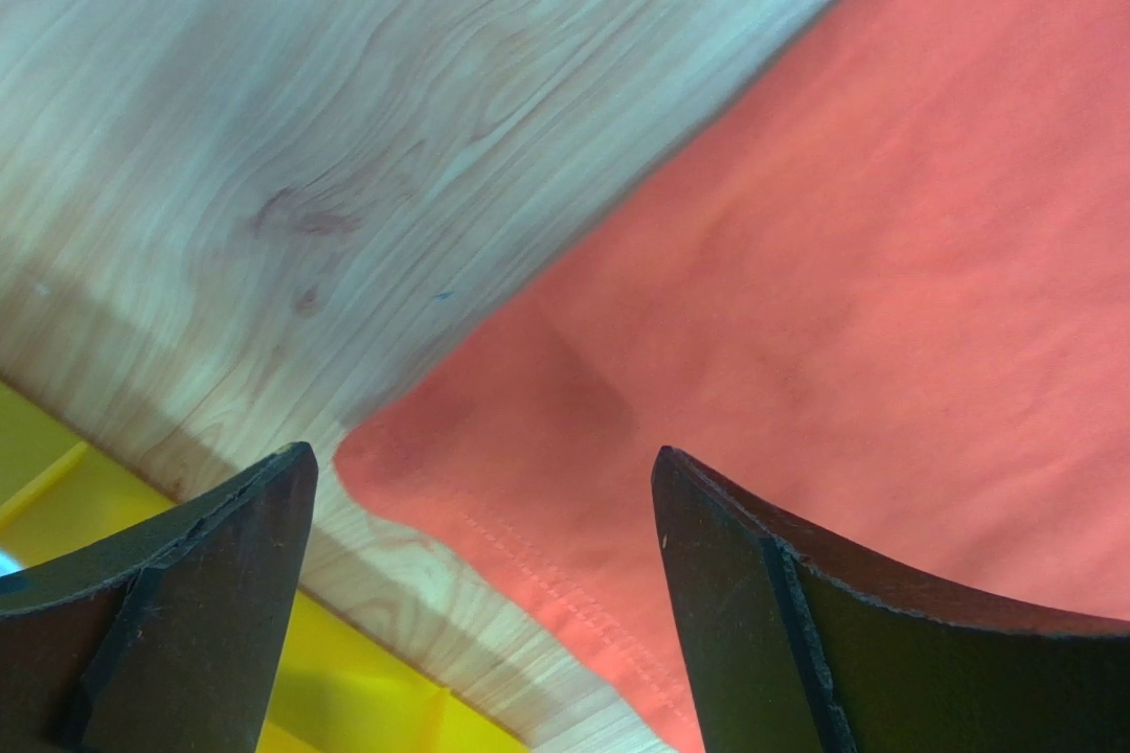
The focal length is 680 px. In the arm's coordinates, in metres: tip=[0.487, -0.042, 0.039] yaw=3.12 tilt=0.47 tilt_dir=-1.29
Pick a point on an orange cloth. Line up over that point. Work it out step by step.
Orange cloth: pixel (842, 315)
Where the gripper would land: (501, 415)
Gap right in the picture ≈ 0.076 m
Gap up in the picture ≈ 0.031 m
Picture right, in the arm's axes = (cos(yaw), sin(yaw)) = (cos(3.12), sin(3.12)) = (-1.000, 0.022)
Picture up, in the arm's axes = (-sin(yaw), cos(yaw)) = (-0.022, -1.000)
Move = gap right · picture right + gap up · picture up = 0.076 · (-1.000, 0.022) + 0.031 · (-0.022, -1.000) = (-0.077, -0.029) m
New position = tip + move = (0.487, -0.042) + (-0.077, -0.029) = (0.410, -0.071) m
Length of the move = √((-0.077)² + (-0.029)²) = 0.082 m
Lined up to begin with (within 0.02 m)? 0.082 ≥ 0.02, so no
